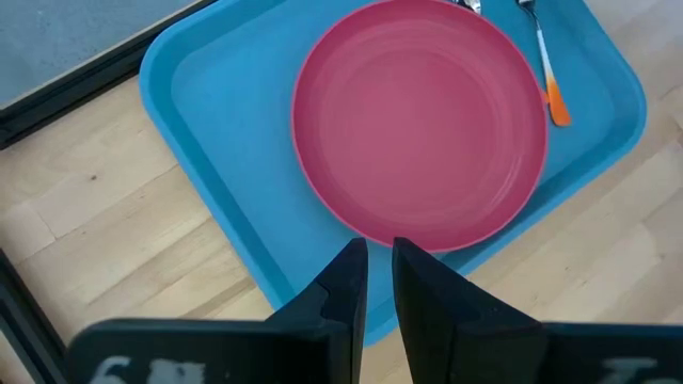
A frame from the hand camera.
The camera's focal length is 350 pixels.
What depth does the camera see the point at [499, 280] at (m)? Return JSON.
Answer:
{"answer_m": 0.35}
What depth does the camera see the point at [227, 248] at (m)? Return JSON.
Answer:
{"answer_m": 0.31}
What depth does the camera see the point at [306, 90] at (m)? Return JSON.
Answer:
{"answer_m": 0.32}
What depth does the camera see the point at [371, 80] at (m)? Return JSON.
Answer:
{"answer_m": 0.35}
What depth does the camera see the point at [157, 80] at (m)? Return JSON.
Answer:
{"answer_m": 0.31}
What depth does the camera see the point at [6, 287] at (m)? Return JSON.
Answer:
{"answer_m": 0.28}
